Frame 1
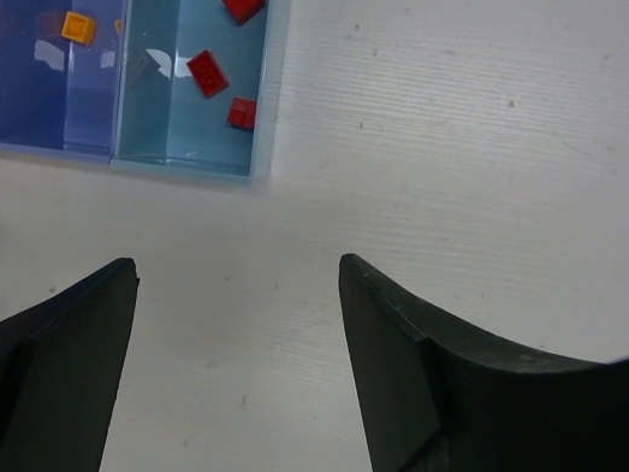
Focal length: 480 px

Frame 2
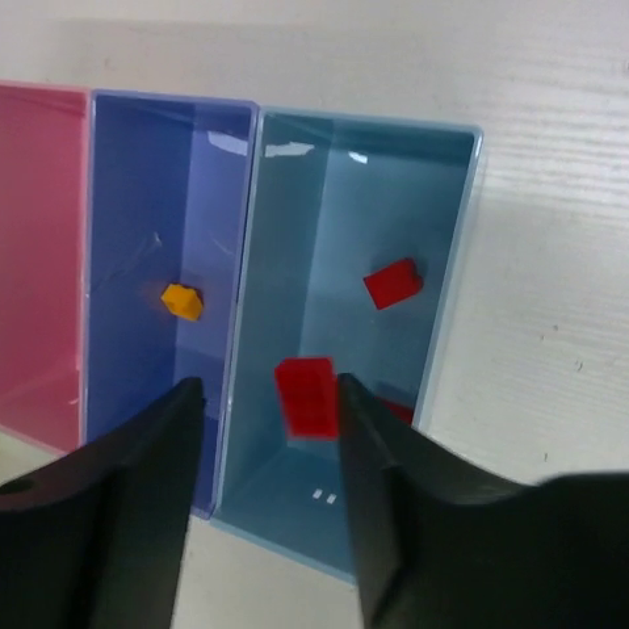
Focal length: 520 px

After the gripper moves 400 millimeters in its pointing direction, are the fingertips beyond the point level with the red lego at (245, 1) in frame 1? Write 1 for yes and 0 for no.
1
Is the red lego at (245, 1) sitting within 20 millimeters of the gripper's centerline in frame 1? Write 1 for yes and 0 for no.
1
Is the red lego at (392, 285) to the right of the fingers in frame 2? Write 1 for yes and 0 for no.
1
